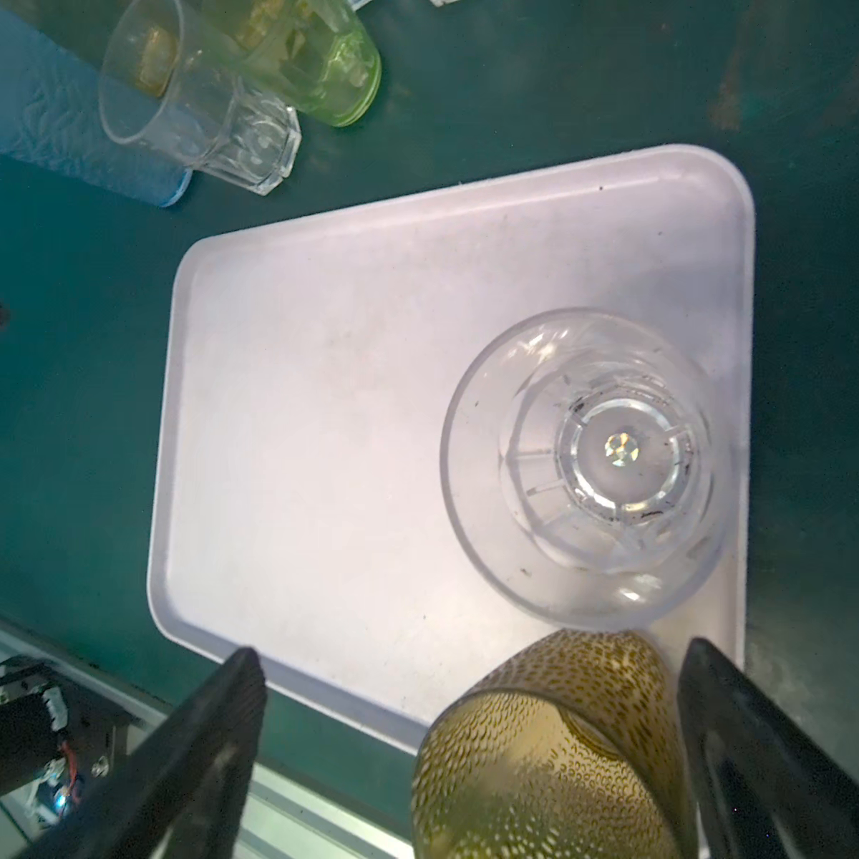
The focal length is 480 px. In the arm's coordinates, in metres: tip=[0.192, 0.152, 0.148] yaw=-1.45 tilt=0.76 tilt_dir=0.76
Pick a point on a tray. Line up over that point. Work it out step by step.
Tray: pixel (335, 317)
Spot straight below the gripper: (541, 600)
Error right in the picture: about -0.162 m
Error up in the picture: about 0.119 m
Picture right, in the arm's axes = (cos(yaw), sin(yaw)) = (cos(-1.45), sin(-1.45)) = (0.121, -0.993)
Picture up, in the arm's axes = (-sin(yaw), cos(yaw)) = (0.993, 0.121)
Move = error right * picture right + error up * picture up = -0.162 * (0.121, -0.993) + 0.119 * (0.993, 0.121) = (0.099, 0.175) m
Goal = tip + move = (0.192, 0.152) + (0.099, 0.175) = (0.291, 0.327) m
Distance to move = sqrt(0.099^2 + 0.175^2) = 0.201 m
Lined up before the move (within 0.02 m)? 0.201 >= 0.02, so no
